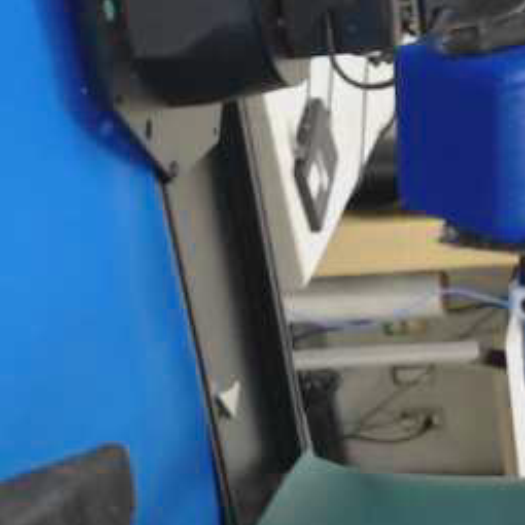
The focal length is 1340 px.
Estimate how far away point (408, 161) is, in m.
0.310
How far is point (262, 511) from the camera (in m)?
0.922
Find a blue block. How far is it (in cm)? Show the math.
Position in the image: (513, 138)
Opposite edges: (515, 47), (519, 241)
Size in the image = sqrt((519 - 515)**2 + (241 - 47)**2) = 194 px
Real size ~ 4.1 cm
Distance from the camera = focal length * real size / size in the image = 1340 * 4.1 / 194 = 28.3 cm
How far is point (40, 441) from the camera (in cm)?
63.9
